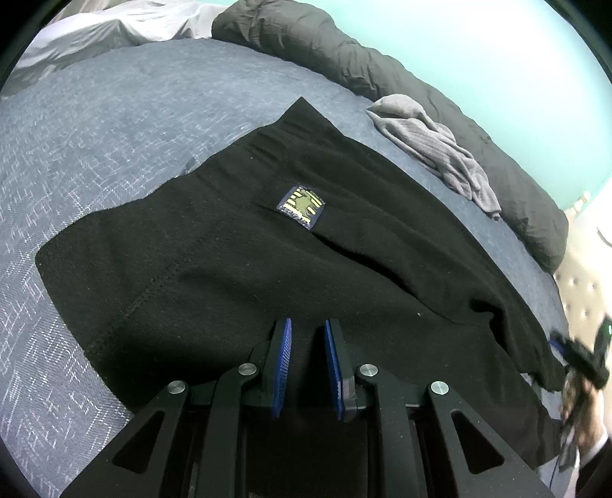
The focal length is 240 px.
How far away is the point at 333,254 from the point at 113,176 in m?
0.173

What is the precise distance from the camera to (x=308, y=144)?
0.214 metres

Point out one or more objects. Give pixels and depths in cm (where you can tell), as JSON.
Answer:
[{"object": "black fleece garment", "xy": [267, 261], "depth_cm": 13.1}, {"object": "blue-grey bedspread", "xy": [95, 153]}]

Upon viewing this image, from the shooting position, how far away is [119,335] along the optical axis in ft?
0.249

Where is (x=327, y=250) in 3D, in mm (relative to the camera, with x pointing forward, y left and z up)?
(159, -14, 7)

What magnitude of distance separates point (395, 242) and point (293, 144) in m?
0.128

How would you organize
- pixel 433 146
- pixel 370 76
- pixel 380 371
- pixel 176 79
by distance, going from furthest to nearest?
pixel 370 76 → pixel 433 146 → pixel 176 79 → pixel 380 371

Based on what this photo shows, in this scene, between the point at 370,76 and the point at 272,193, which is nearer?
the point at 272,193

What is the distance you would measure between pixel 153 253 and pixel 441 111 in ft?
2.743

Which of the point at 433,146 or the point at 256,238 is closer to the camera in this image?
the point at 256,238

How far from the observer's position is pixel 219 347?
3.81 inches

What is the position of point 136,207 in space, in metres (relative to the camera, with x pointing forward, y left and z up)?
(0.113, 0.103, 0.032)

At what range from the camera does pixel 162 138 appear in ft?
0.533

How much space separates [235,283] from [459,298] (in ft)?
0.627

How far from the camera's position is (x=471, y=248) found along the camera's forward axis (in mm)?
295

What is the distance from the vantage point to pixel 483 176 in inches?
22.74

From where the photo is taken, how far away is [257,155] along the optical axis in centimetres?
18.5

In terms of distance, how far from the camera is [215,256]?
120mm
